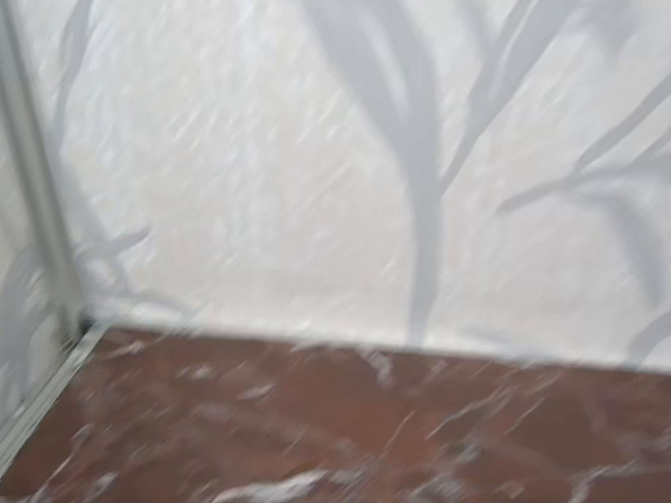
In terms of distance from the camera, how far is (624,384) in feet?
1.694

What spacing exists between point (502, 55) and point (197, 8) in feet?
0.827

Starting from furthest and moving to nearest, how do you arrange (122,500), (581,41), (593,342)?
1. (593,342)
2. (581,41)
3. (122,500)

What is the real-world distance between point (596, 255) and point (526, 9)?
0.210m

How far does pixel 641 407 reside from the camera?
0.491 metres

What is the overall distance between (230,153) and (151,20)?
0.409ft

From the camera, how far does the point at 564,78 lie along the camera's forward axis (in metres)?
0.491

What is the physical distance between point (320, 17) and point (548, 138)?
0.695 feet

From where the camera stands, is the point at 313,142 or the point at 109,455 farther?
the point at 313,142

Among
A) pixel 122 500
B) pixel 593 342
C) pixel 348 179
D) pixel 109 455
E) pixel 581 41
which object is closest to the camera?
pixel 122 500

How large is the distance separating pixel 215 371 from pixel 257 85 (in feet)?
0.814

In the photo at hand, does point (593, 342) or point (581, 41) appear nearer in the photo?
point (581, 41)

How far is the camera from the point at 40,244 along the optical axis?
554 millimetres

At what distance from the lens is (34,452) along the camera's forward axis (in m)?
0.409

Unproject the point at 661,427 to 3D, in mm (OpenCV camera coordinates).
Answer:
(257, 136, 472)

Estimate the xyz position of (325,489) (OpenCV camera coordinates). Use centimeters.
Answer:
(-0.8, 16.8, 39.6)

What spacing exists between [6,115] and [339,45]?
1.036ft

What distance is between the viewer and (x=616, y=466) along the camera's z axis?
43.4 centimetres

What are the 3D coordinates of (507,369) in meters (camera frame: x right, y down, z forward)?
(0.155, 0.106, 0.529)

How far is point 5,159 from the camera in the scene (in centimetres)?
51.1

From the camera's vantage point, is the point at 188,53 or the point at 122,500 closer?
the point at 122,500

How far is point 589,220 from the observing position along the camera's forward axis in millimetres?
534

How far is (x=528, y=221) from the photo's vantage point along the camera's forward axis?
0.538 m
